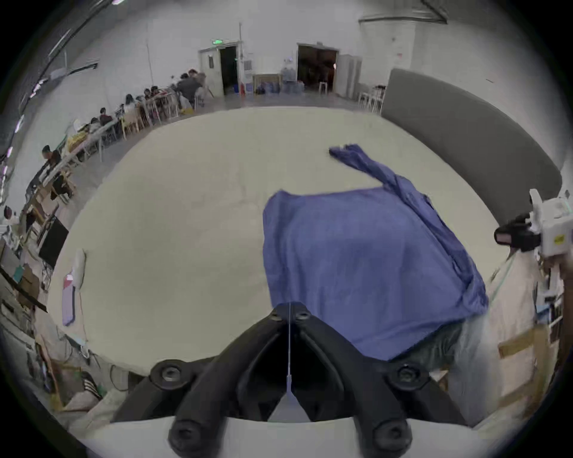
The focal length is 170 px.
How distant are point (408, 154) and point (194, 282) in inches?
39.29

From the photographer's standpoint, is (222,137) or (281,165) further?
(222,137)

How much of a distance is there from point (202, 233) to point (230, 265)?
105 mm

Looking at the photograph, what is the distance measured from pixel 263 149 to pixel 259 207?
0.305 m

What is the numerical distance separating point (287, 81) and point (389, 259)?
21.272ft

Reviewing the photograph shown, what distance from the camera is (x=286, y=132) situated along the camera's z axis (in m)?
0.695

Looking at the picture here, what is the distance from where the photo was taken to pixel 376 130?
0.854 meters

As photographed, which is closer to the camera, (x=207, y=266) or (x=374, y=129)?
(x=207, y=266)

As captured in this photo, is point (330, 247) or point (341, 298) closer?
point (341, 298)

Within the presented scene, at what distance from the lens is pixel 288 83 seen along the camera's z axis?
436.5cm

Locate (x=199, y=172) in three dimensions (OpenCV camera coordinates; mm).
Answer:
(-284, -185, 487)

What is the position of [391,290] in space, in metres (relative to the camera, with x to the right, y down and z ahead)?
(0.199, 0.116, 0.271)

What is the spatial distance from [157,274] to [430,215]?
0.678m

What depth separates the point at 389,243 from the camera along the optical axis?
12.92 inches

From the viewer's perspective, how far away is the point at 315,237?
336mm

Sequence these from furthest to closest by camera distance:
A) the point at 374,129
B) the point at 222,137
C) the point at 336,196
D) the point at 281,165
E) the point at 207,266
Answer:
the point at 374,129 → the point at 222,137 → the point at 281,165 → the point at 336,196 → the point at 207,266

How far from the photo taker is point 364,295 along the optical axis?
27.0 cm

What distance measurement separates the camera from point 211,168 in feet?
1.641

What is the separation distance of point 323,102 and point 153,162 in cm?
500.7

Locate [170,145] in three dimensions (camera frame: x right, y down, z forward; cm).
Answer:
(-59.6, -43.3, 67.0)

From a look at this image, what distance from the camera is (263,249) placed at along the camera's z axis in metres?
0.321

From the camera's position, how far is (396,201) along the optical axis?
0.412 metres

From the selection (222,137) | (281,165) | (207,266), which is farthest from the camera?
(222,137)
